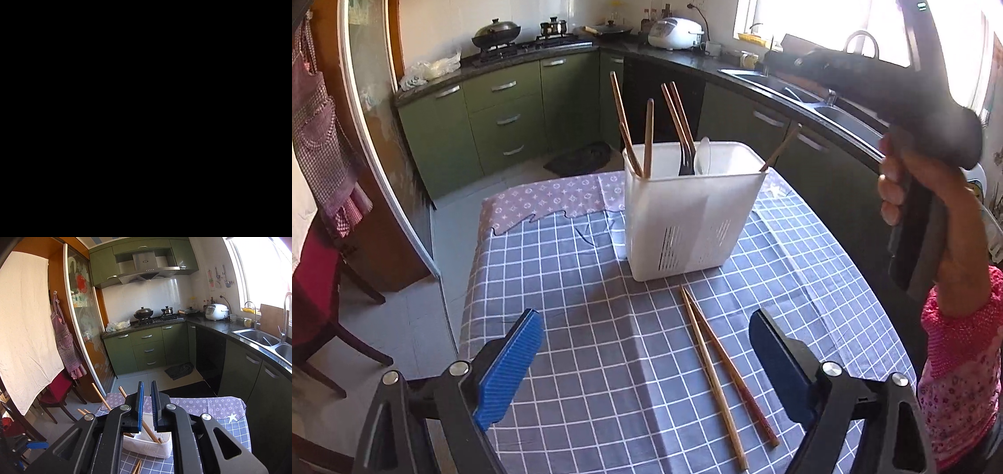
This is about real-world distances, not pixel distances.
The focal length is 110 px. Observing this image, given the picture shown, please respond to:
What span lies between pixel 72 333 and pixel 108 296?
1.22 metres

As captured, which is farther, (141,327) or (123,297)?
(123,297)

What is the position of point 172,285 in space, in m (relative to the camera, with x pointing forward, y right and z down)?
(1.842, 0.505, -1.337)

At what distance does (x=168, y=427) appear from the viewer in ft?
0.21

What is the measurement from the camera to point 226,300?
1156mm

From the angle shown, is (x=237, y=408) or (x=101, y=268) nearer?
(x=237, y=408)

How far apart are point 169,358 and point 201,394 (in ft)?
2.63

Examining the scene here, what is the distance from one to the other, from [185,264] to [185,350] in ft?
4.84

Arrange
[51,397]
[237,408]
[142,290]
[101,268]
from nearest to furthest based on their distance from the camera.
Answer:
[237,408] < [51,397] < [101,268] < [142,290]

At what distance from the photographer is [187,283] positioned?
5.971 feet

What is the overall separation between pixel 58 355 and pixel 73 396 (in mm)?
1036

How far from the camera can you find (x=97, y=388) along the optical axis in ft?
4.22

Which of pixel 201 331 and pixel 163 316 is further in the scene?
pixel 163 316

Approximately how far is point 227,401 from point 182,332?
144.0 centimetres

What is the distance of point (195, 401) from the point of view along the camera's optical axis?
38.7cm

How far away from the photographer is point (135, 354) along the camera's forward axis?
1.77m

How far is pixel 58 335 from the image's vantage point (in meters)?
0.95

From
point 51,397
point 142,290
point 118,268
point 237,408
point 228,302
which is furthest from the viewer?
point 142,290

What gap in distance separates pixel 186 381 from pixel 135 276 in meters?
1.79

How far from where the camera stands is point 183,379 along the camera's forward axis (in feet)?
5.23

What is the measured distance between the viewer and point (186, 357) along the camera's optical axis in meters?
1.85

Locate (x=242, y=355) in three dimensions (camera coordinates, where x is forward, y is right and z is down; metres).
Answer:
(0.596, 0.682, 0.000)

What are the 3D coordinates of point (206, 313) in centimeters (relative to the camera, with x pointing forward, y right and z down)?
(130.2, 80.5, -56.9)
